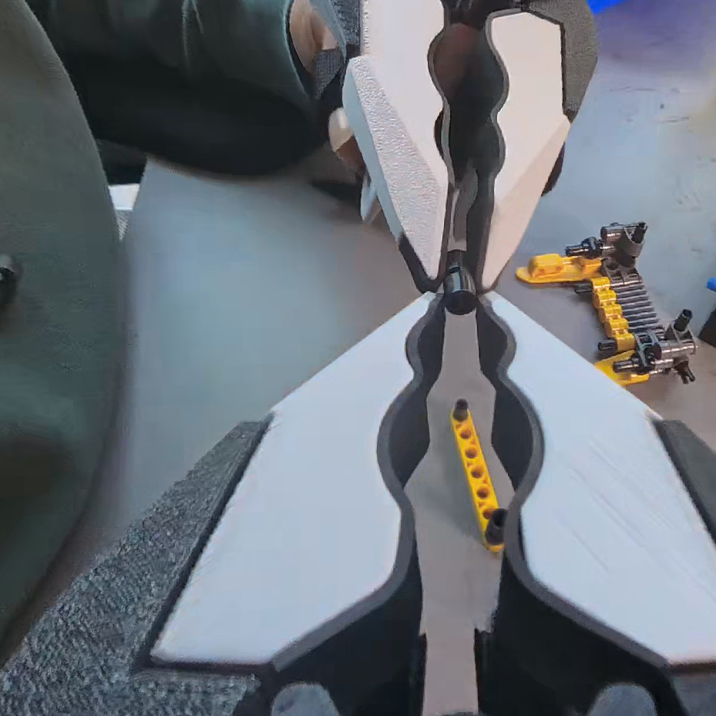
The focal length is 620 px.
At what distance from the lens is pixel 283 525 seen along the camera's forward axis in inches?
3.17

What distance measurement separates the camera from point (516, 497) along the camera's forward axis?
3.14 inches

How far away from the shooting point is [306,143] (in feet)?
1.08

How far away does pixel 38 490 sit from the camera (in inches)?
8.68

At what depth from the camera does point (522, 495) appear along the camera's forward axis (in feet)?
0.26

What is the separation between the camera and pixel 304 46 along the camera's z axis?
268mm
